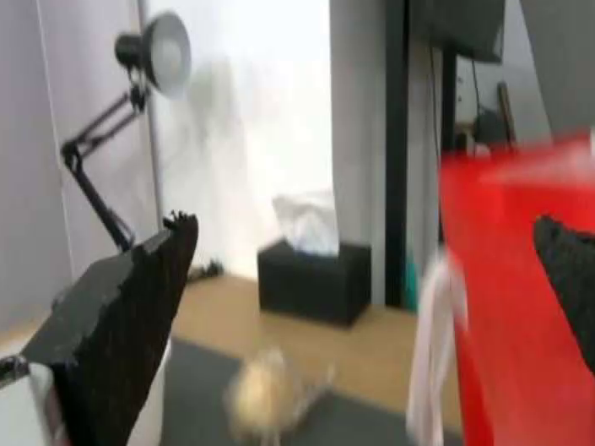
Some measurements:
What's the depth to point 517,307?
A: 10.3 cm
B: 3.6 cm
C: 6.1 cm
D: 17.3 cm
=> D: 17.3 cm
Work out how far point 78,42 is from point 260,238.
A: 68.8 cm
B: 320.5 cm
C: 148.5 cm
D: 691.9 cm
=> A: 68.8 cm
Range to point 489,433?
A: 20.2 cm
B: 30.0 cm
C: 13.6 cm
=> A: 20.2 cm
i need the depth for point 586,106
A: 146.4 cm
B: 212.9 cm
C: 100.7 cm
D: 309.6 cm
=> A: 146.4 cm
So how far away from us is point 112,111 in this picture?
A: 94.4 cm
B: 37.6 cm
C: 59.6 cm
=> A: 94.4 cm
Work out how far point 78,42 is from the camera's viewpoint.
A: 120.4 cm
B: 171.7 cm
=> A: 120.4 cm
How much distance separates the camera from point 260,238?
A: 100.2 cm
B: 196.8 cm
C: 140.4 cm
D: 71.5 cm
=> A: 100.2 cm
